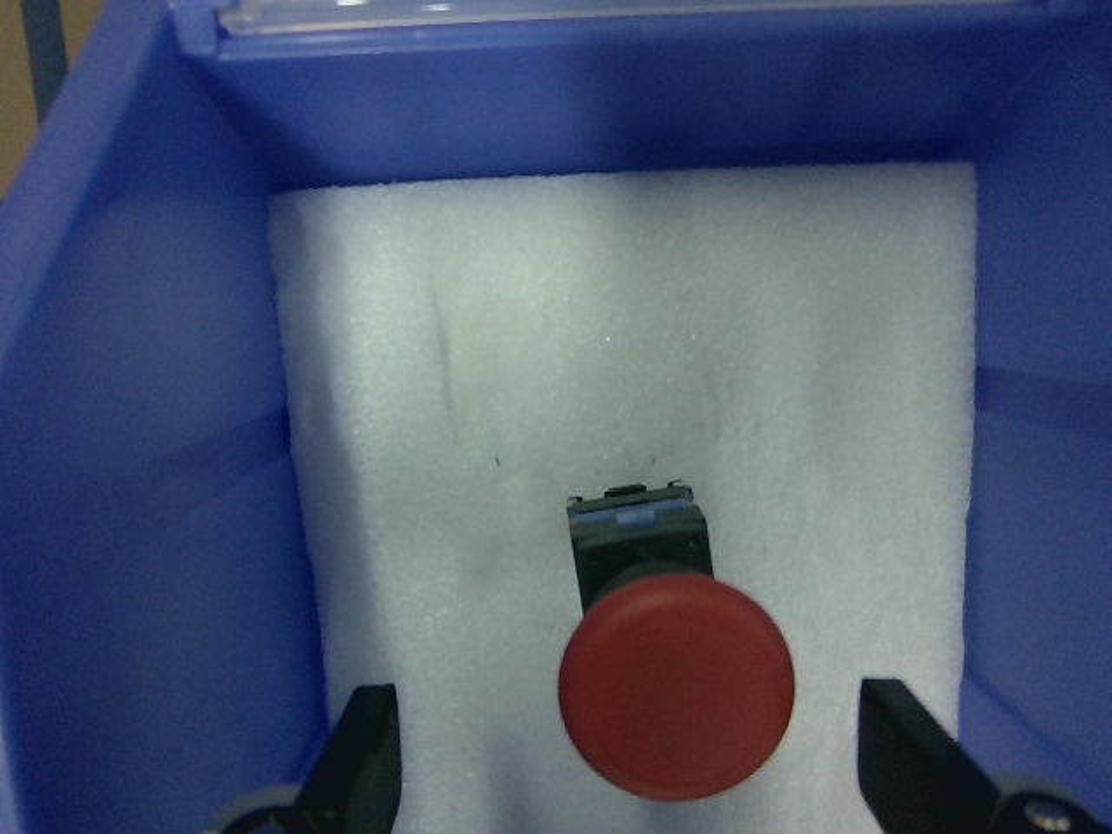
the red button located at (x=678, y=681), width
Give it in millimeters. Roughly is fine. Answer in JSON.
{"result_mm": 37}

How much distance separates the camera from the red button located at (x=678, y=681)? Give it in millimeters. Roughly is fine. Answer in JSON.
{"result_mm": 127}

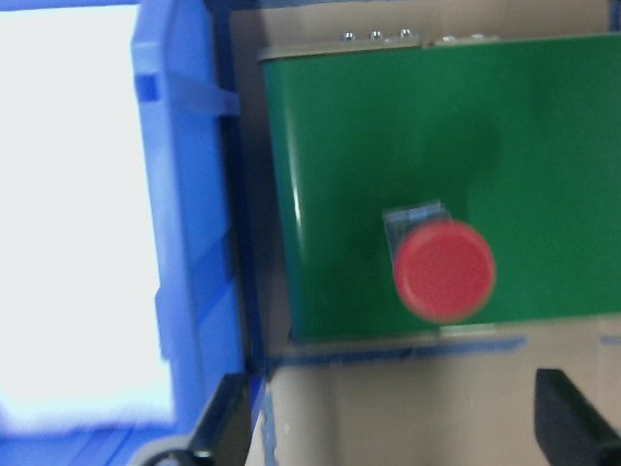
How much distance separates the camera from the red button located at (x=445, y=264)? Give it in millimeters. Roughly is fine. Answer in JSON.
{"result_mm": 211}

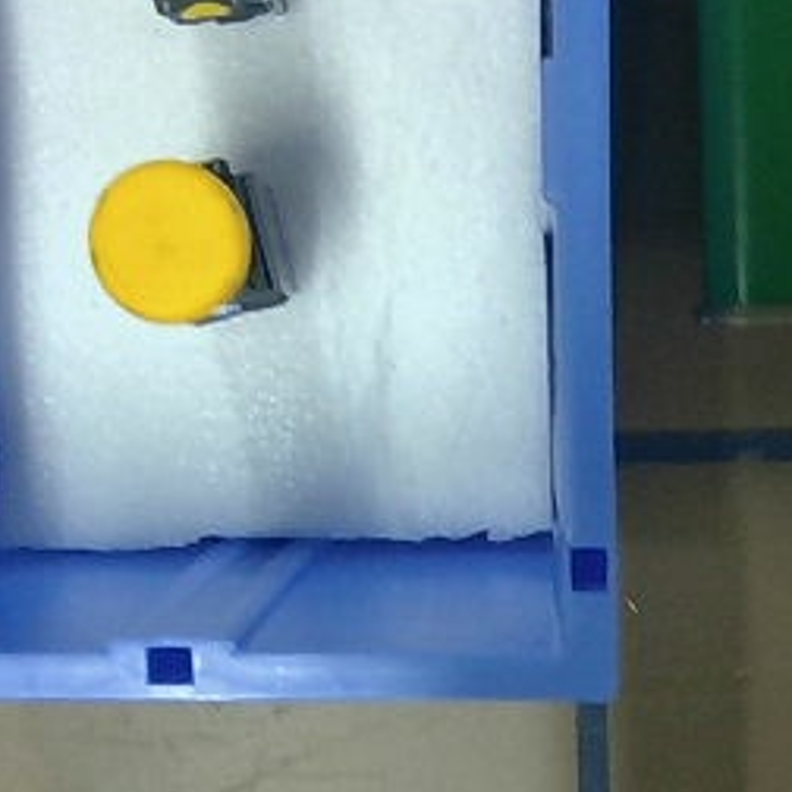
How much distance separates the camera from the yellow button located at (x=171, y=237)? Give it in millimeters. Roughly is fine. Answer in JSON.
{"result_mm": 348}

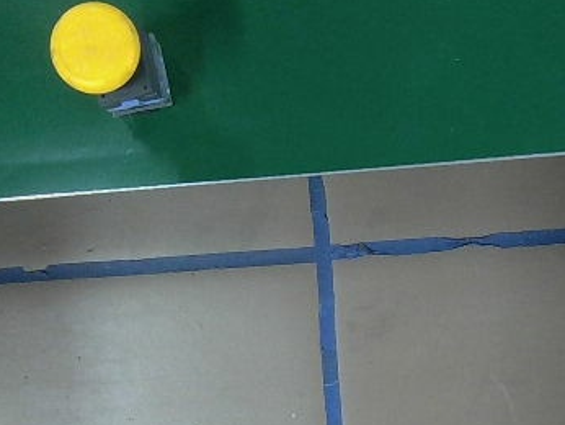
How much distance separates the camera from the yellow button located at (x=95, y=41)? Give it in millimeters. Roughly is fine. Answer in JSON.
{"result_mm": 349}

